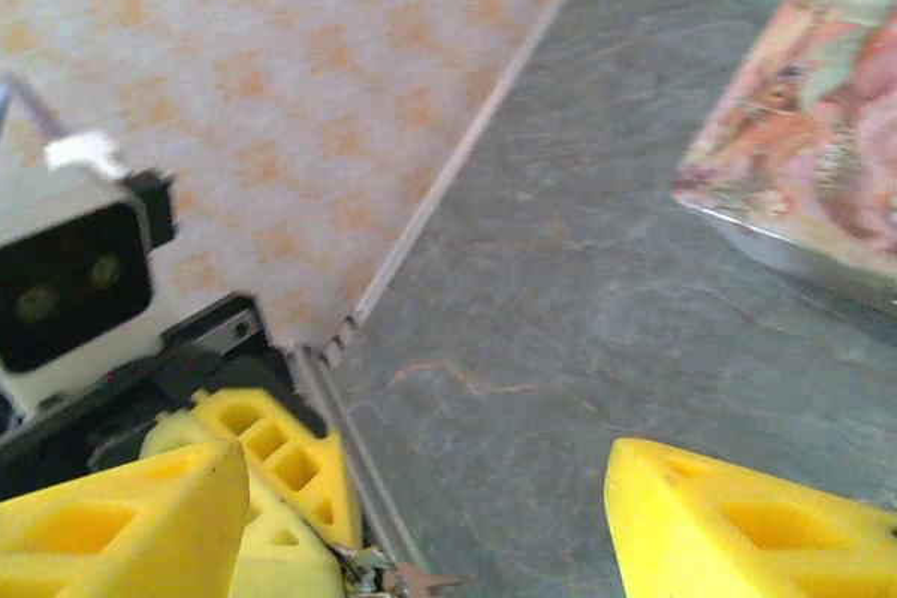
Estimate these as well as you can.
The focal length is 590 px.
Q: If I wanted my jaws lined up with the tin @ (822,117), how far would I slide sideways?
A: Right: 18.3 centimetres.
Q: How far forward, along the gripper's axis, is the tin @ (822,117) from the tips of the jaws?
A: 19.7 centimetres.
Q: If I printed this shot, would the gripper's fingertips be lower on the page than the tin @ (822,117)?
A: Yes.
